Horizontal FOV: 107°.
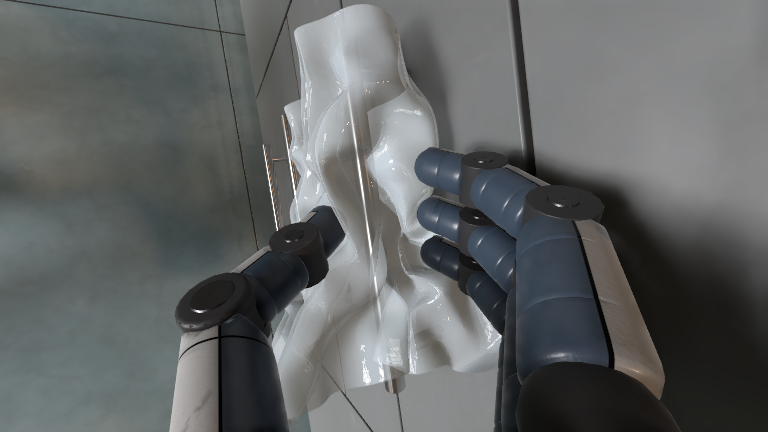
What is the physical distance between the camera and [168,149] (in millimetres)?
643

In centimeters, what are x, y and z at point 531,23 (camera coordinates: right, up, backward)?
(5.6, 7.2, -10.9)

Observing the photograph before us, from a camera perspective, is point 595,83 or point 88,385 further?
point 88,385

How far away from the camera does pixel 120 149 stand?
602 millimetres

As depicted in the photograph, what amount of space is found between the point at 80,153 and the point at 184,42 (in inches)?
12.62

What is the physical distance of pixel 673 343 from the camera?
0.088 metres

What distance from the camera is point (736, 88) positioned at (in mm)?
71

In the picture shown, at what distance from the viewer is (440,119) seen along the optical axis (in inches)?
6.18

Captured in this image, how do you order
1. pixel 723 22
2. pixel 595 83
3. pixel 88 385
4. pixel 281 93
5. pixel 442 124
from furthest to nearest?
pixel 88 385 > pixel 281 93 > pixel 442 124 > pixel 595 83 > pixel 723 22

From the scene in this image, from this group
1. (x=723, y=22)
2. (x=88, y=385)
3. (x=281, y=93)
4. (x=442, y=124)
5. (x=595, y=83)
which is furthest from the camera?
(x=88, y=385)

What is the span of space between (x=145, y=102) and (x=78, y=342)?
502mm

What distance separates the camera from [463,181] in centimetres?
10.4

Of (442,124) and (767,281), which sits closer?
(767,281)

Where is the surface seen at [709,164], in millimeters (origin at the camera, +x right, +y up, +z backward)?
(86, 14, -76)

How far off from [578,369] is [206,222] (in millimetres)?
776

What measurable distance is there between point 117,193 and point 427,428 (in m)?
0.726

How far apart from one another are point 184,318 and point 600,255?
103mm

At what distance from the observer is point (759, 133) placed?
2.70 inches

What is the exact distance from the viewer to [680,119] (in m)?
0.079

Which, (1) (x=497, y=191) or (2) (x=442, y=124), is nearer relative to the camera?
(1) (x=497, y=191)

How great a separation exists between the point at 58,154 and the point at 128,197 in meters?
0.130

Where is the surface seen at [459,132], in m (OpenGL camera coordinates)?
(0.038, 0.042, -0.147)

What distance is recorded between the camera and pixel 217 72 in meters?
0.693
